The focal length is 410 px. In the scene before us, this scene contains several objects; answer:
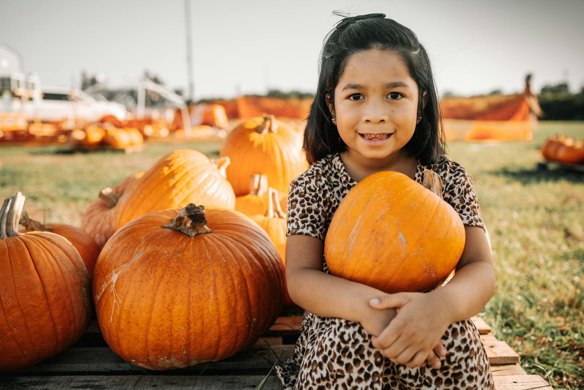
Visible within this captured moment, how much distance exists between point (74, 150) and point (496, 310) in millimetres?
12329

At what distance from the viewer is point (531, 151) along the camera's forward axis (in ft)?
36.4

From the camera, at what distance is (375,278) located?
4.45 ft

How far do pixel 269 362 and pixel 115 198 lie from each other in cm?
157

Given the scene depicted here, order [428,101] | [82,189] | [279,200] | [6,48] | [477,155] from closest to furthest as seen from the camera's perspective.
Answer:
[428,101]
[279,200]
[82,189]
[477,155]
[6,48]

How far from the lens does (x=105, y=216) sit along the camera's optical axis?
8.56 feet

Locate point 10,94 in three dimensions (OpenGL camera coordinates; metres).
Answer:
(-17.22, 6.12, -25.30)

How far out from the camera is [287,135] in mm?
3297

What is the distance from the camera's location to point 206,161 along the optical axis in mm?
2547

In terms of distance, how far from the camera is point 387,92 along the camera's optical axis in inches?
62.0

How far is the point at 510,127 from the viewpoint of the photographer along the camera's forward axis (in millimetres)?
17000

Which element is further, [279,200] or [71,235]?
[279,200]

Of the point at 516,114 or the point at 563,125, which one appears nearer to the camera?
the point at 516,114

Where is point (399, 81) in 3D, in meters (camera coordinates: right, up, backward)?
(0.41, 0.43, -1.57)

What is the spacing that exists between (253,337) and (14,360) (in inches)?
37.0

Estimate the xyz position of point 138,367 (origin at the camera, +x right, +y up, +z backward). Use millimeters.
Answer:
(-655, -736, -1763)

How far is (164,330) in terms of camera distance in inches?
62.4

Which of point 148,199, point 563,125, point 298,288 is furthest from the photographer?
point 563,125

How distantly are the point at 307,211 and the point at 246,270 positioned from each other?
358 millimetres

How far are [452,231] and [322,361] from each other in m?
0.60

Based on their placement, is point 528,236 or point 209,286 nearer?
point 209,286

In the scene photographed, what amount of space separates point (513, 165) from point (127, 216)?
8313 mm

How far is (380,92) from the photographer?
1571 millimetres
